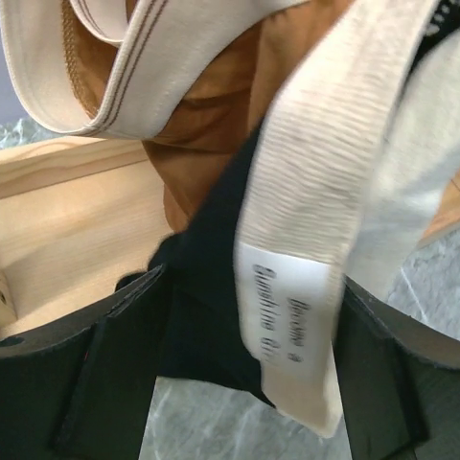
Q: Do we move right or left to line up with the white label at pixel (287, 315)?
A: Right
